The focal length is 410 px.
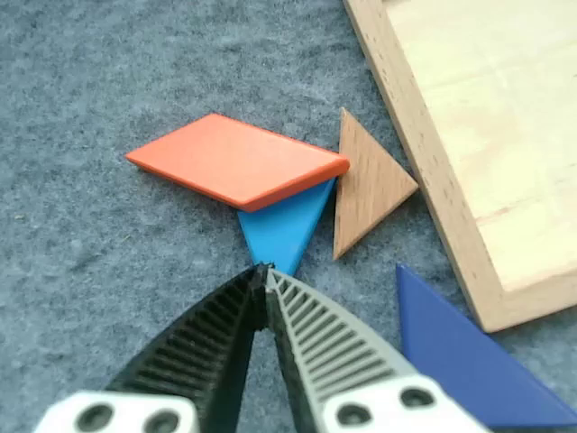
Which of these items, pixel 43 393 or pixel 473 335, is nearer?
pixel 473 335

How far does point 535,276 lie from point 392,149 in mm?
56

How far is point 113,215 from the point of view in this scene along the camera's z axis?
5.60 inches

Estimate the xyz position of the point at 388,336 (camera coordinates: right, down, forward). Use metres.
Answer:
(0.031, 0.038, 0.126)

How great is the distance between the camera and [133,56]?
0.145 m

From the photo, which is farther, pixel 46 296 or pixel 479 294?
pixel 46 296

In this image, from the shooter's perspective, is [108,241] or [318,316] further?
[108,241]

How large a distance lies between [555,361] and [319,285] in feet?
0.234

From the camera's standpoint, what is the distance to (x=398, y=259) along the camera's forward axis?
5.00 inches

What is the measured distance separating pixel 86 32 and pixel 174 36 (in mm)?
35

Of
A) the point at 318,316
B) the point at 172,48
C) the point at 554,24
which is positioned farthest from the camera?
the point at 172,48

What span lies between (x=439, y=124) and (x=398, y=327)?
63 millimetres

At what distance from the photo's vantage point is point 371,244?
12.9 cm

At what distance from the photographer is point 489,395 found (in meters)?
0.107

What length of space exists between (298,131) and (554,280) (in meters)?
0.088

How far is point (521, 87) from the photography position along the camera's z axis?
0.122 m

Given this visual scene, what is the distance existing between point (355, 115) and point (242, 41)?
4.7cm

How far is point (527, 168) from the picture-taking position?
120 mm

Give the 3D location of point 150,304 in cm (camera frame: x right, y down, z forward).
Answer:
(-4.7, 3.0, 13.8)

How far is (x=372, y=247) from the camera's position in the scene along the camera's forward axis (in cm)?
12.8

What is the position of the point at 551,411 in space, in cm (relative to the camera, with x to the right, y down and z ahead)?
(6.8, 5.1, 10.5)

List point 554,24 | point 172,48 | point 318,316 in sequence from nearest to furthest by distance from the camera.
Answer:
point 318,316, point 554,24, point 172,48

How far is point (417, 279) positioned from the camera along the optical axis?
0.120 metres
